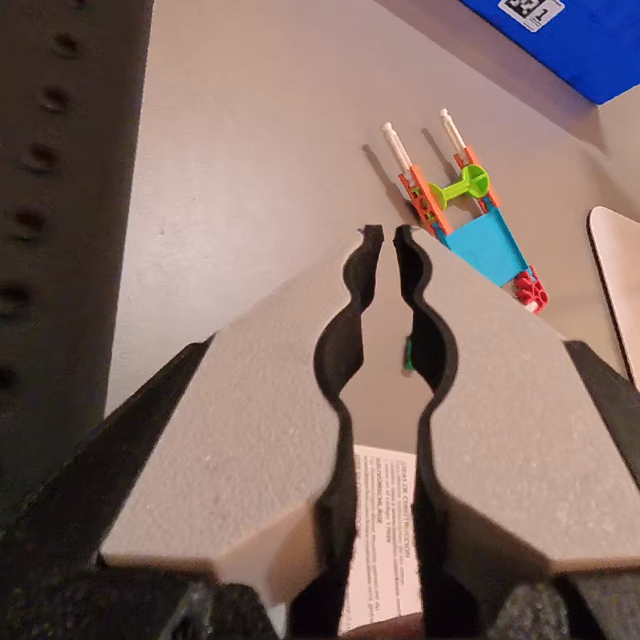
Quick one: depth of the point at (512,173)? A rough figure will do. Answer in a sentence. The point at (512,173) sits about 35 centimeters away.
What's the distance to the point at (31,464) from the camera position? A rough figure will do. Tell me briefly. Around 15 centimeters.
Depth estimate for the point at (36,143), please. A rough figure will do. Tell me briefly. Maybe 17 centimeters.
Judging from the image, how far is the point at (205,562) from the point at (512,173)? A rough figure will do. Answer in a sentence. It's about 34 centimeters.
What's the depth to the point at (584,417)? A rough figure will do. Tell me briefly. Roughly 8 centimeters from the viewpoint.
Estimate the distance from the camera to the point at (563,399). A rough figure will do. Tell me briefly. Depth: 8 centimeters.
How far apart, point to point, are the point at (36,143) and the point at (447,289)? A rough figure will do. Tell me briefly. Around 13 centimeters.
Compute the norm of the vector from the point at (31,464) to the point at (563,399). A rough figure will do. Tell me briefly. 12 centimeters
